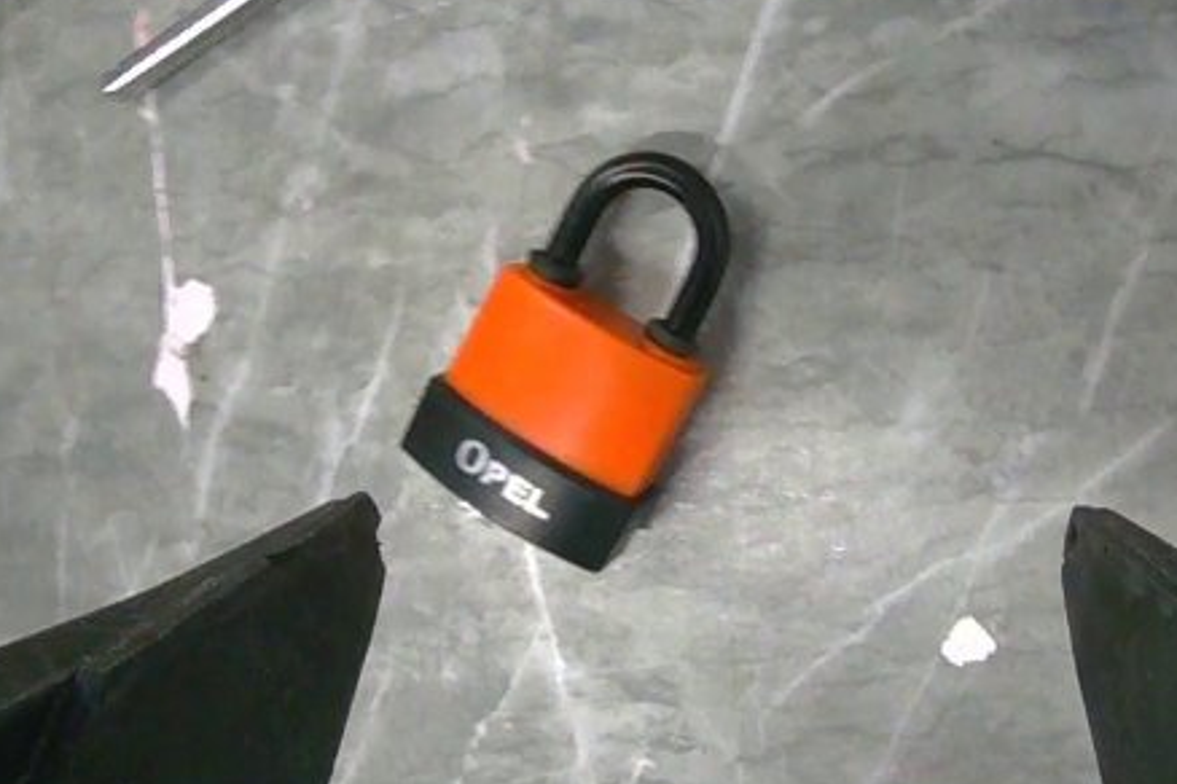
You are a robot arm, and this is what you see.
### Which side of the image, left or right, is farther from the shackle at (x=197, y=28)?
Right.

### With scissors working down from the picture's top, which of the padlock at (x=552, y=414) or the shackle at (x=197, y=28) do they reach first?
The shackle.

### Approaching the padlock at (x=552, y=414) to sweep it apart from the shackle at (x=197, y=28): come at it from the left or right, in camera terms?
Left.

